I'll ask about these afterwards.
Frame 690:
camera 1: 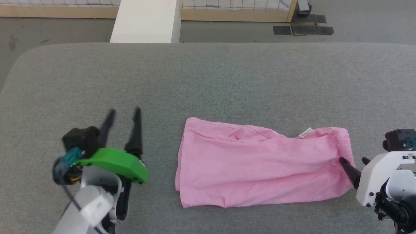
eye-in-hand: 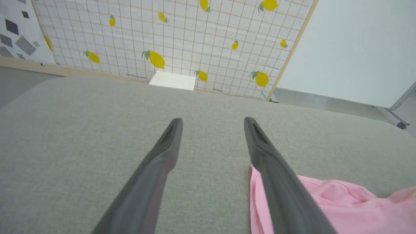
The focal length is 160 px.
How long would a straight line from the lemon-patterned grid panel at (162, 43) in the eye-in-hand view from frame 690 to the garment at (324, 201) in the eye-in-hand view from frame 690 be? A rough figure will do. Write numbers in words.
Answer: Eighty-two centimetres.
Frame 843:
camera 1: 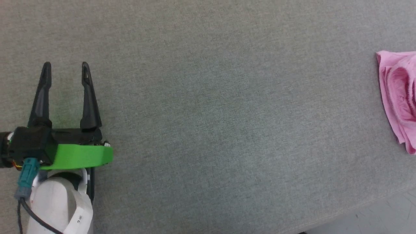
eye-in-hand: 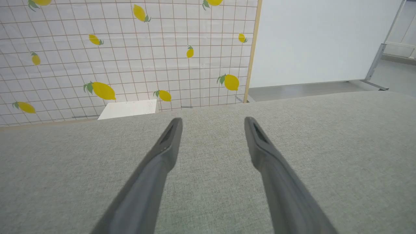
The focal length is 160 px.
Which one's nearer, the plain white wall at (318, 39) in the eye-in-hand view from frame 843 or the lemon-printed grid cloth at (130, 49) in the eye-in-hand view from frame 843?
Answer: The lemon-printed grid cloth.
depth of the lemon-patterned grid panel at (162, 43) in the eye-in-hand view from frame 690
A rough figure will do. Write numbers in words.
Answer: Seventy-seven centimetres.
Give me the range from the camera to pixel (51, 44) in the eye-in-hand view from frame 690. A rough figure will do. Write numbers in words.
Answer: Seventy-eight centimetres.
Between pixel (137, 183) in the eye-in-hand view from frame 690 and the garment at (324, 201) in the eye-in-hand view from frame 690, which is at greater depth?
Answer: The garment at (324, 201) in the eye-in-hand view from frame 690.
